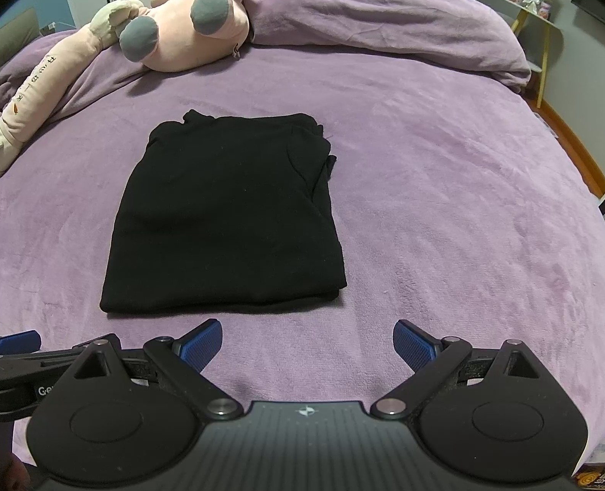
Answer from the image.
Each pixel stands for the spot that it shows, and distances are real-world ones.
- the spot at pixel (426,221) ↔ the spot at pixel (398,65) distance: 40.0 cm
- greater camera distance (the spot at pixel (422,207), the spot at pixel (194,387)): the spot at pixel (422,207)
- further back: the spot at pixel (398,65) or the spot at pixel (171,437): the spot at pixel (398,65)
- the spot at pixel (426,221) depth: 26.0 cm
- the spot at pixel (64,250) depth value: 27.2 cm
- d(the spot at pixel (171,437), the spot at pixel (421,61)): 67.2 cm
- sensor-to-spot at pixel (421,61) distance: 47.7 cm
